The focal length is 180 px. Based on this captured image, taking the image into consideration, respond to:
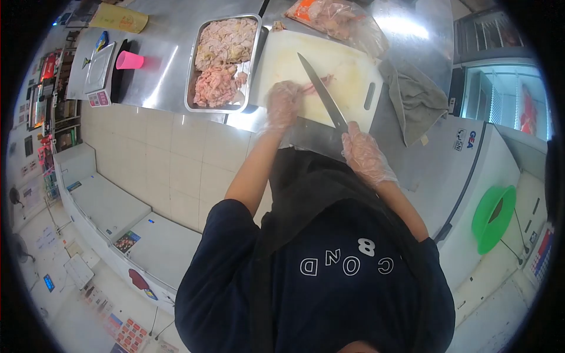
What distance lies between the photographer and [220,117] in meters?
0.498

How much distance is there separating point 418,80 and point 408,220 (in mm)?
424

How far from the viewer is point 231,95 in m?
0.462

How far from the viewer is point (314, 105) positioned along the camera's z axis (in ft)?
1.473

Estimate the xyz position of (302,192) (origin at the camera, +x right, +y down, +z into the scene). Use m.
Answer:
(0.035, 0.019, 0.314)

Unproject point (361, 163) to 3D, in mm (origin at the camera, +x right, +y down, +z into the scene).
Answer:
(156, -36, 336)

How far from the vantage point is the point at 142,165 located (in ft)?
5.247

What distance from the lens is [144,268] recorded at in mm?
1063

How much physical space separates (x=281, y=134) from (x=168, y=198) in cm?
182.0

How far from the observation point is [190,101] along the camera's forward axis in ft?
1.533

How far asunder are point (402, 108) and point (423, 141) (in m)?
0.139

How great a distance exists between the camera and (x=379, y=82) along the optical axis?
1.304 feet

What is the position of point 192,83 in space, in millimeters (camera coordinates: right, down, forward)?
(-277, -301, 447)

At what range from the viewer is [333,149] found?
48.9 cm

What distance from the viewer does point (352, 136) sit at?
35.4 centimetres
